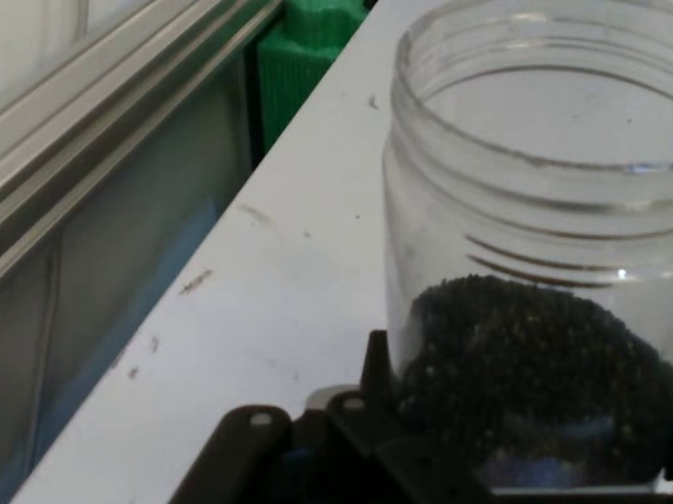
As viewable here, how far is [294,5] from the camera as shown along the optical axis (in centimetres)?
72.1

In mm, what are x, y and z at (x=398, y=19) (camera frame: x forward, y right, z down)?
(568, 46, -172)

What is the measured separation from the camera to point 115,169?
1.717 ft

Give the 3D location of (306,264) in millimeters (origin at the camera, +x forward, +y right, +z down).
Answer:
(361, -14, 6)

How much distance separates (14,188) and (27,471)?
0.999ft

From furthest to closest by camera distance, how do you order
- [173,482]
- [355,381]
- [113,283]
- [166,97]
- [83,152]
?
[113,283] → [166,97] → [83,152] → [355,381] → [173,482]

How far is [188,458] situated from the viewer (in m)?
0.281

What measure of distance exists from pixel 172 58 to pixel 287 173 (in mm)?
200

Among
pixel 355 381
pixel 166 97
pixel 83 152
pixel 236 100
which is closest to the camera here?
pixel 355 381

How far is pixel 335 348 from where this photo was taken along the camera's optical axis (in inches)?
12.63

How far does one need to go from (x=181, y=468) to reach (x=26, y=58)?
0.375 metres

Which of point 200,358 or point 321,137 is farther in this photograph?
point 321,137

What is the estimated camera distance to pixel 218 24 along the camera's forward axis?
2.041 feet

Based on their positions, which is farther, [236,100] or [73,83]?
[236,100]

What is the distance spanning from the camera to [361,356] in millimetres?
318

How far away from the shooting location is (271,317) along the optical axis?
334mm

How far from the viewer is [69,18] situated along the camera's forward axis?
57.2 cm

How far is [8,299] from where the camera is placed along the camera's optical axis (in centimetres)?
56.4

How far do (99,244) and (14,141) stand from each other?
23.6cm

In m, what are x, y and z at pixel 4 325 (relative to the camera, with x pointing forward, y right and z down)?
(0.567, -0.237, 0.052)

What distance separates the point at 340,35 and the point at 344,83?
9.65 inches

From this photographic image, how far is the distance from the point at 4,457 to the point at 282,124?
390 millimetres

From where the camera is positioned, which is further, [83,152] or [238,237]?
[83,152]
